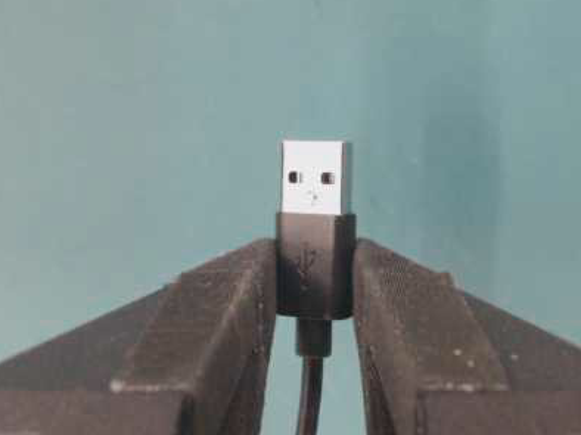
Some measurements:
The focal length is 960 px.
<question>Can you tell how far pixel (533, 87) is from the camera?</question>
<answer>20.2 centimetres.</answer>
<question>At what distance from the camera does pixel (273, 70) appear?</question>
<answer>20.1 centimetres.</answer>
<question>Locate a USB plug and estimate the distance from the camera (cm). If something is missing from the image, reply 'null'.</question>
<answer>(316, 214), 15.8 centimetres</answer>
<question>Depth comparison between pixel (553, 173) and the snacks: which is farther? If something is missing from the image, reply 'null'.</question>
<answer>null</answer>
